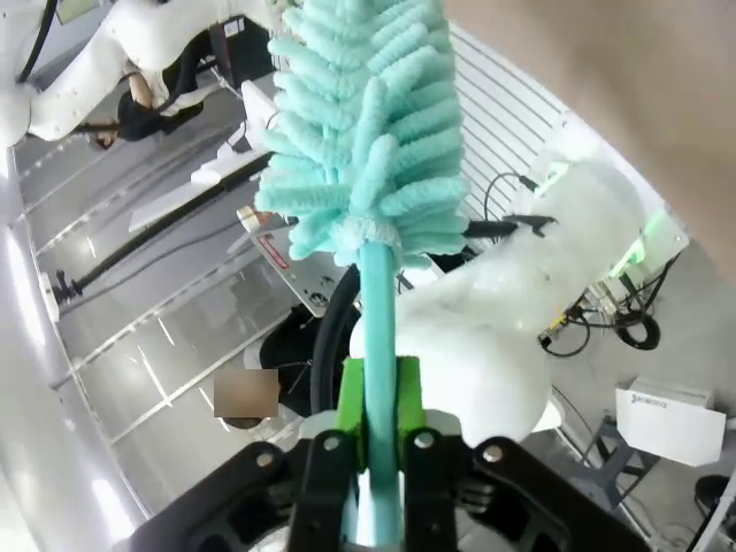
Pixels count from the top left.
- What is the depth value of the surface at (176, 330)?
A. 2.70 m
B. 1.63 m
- A
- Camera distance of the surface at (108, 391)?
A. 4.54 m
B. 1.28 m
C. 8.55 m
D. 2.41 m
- D
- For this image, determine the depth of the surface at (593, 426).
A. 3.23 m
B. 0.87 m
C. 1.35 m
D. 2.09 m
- D
